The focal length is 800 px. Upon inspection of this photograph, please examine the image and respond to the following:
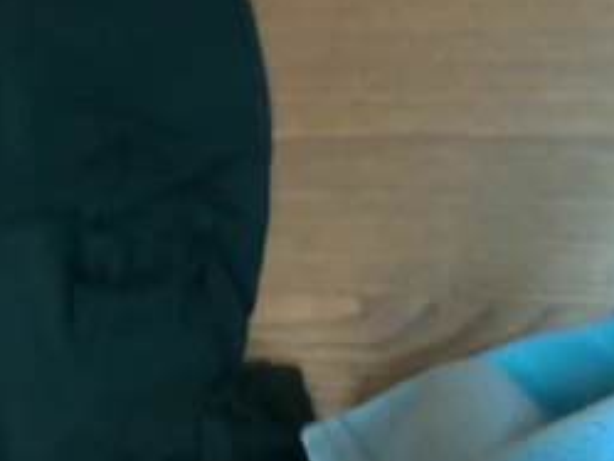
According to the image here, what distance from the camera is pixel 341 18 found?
1.491 ft

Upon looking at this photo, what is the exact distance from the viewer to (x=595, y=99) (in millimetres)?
401

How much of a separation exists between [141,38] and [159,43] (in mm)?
11

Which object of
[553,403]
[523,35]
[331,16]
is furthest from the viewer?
[331,16]

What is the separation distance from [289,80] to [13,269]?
0.179 m

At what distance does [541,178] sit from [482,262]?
0.054 meters

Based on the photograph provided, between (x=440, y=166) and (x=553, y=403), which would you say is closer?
(x=553, y=403)

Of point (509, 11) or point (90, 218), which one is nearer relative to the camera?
point (509, 11)

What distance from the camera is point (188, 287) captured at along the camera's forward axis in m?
0.437

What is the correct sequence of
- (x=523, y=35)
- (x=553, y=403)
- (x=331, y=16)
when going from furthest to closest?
(x=331, y=16), (x=523, y=35), (x=553, y=403)

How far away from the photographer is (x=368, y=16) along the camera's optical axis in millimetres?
450

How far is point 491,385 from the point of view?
384 millimetres

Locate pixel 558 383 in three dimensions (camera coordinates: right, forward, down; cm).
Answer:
(12.4, 38.2, 7.6)

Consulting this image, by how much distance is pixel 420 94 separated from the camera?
43.3 centimetres

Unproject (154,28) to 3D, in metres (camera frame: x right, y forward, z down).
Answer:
(-0.082, 0.476, -0.113)

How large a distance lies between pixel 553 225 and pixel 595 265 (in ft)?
0.097

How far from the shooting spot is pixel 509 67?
1.374 ft

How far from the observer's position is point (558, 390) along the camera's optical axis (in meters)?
0.381

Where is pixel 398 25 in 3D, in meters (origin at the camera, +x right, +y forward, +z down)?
(0.051, 0.443, -0.113)

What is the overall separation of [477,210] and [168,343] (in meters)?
0.172

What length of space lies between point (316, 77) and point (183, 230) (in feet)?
0.361

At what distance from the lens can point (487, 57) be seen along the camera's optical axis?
0.424 meters

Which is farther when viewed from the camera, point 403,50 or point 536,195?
point 403,50
